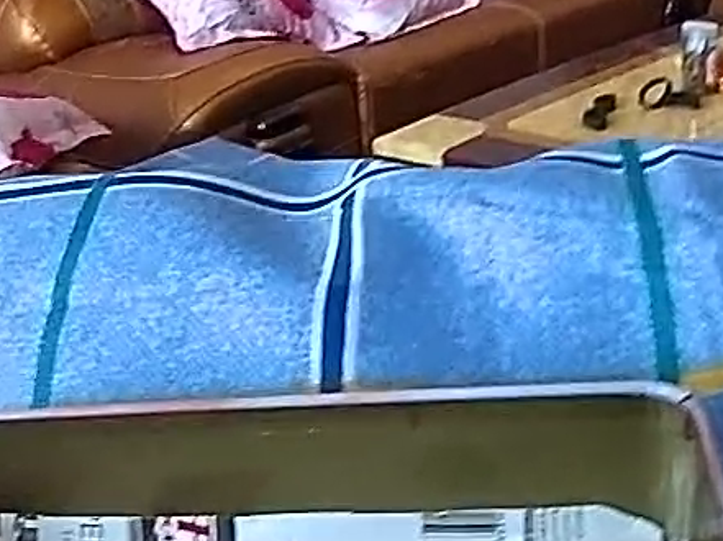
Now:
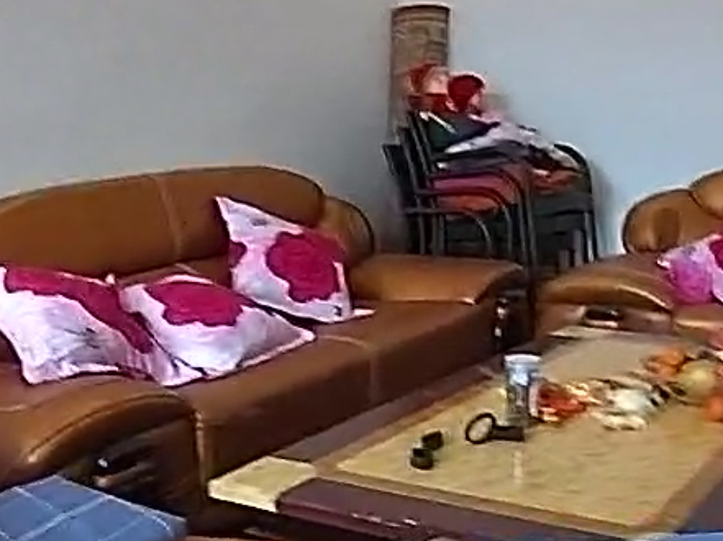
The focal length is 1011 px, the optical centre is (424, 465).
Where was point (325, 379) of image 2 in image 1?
[491, 45]
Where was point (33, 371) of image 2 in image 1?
[187, 40]
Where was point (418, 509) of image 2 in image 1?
hidden
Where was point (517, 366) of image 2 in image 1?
[694, 33]
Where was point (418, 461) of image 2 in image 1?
[591, 122]
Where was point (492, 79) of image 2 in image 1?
out of view
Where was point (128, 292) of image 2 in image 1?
out of view
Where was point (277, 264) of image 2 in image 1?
out of view
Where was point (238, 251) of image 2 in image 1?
out of view
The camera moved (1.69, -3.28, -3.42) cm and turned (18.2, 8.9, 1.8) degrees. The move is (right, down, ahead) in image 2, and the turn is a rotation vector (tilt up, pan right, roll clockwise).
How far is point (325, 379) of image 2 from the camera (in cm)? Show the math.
Same point in image 1: (491, 45)
Lens distortion: too large to triangulate
Depth ≈ 248.3 cm
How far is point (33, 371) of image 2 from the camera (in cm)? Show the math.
Same point in image 1: (187, 40)
Lens distortion: too large to triangulate
Depth ≈ 208.1 cm
